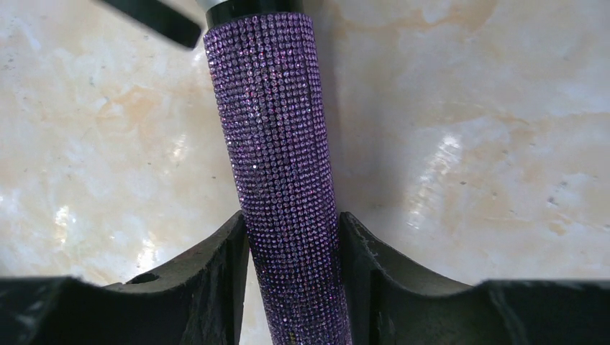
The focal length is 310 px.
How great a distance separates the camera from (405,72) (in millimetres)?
132

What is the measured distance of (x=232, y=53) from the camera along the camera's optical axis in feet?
0.36

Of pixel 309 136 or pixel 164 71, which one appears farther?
pixel 164 71

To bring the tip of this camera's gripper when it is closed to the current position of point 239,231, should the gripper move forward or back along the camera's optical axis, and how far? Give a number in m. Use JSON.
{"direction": "back", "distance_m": 0.031}

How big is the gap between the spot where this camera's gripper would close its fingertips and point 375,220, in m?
0.04

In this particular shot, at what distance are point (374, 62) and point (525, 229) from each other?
0.328 feet

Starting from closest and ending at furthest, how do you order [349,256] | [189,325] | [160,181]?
[189,325], [349,256], [160,181]

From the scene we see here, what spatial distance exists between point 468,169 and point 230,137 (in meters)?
0.10

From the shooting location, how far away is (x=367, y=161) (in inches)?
5.65

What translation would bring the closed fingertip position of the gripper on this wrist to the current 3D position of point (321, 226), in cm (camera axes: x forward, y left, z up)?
(-2.5, -1.0, 0.0)

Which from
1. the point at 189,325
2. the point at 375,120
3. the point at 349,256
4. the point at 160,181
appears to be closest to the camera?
the point at 189,325

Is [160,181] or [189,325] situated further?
[160,181]

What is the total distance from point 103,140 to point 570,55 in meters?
0.22

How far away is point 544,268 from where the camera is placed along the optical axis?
13.9cm

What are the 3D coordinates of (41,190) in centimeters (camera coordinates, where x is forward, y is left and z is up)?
(18.5, 15.9, -0.9)

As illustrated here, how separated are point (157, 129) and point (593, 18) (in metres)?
0.19

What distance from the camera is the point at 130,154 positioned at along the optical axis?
167 mm

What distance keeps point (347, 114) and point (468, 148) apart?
0.179 ft

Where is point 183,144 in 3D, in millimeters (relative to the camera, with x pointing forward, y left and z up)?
(160, 62, 15)

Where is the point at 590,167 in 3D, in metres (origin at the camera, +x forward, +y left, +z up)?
(0.126, -0.117, 0.003)

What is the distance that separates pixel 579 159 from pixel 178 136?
0.596 feet

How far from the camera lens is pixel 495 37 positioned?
122 mm

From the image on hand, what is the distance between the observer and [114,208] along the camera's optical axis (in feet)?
0.58

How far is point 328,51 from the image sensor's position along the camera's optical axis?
13.6cm

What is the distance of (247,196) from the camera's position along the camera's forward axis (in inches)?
4.82

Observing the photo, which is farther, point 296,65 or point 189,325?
point 296,65

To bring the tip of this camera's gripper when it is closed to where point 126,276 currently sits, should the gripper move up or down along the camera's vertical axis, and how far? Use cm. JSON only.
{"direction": "down", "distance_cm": 4.2}
